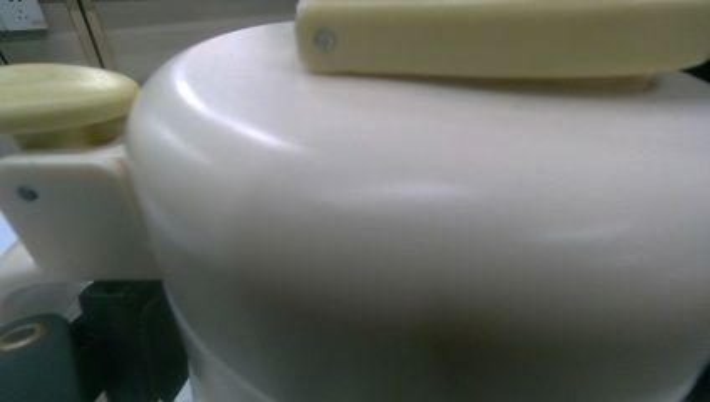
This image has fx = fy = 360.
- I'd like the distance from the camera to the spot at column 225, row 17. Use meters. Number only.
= 1.241
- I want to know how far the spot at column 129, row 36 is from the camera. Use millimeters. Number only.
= 1113
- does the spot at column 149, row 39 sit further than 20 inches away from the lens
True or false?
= true
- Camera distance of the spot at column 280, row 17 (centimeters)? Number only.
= 134.8
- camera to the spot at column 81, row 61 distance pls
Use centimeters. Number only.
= 106.3
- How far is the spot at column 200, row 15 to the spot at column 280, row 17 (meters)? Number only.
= 0.289
